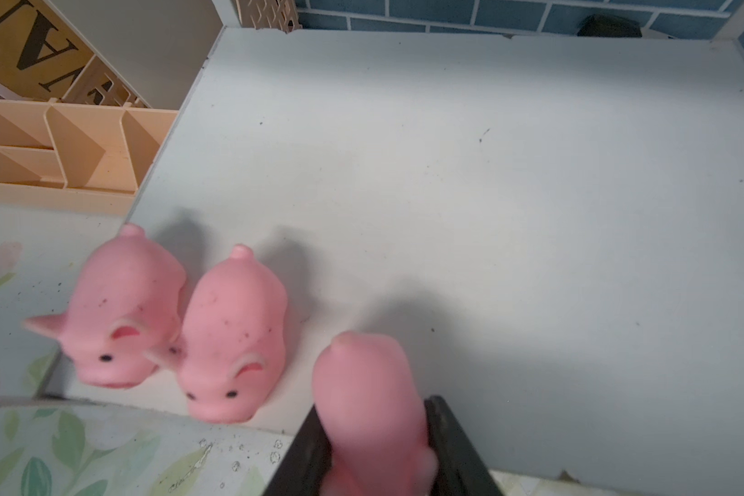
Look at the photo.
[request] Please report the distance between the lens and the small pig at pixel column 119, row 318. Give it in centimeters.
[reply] approx. 9.2cm
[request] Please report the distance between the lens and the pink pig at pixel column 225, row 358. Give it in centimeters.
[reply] approx. 8.7cm
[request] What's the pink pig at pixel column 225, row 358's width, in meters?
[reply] approx. 0.034m
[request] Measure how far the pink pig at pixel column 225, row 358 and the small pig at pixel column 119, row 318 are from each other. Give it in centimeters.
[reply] approx. 3.6cm
